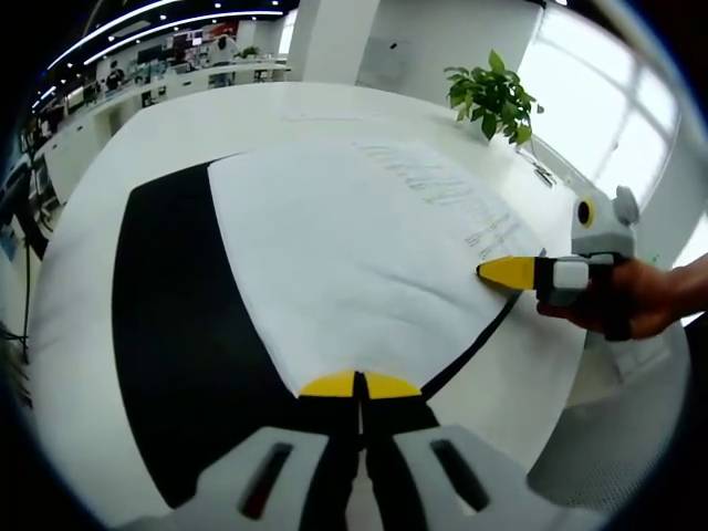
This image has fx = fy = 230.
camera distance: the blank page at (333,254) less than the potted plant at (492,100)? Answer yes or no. yes
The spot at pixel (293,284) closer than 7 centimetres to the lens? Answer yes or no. no
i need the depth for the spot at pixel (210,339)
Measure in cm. I'd estimate 11.4 centimetres.
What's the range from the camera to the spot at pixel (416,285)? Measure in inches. The depth is 6.5 inches.
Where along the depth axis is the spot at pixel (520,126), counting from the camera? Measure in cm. 61.4 centimetres from the camera.
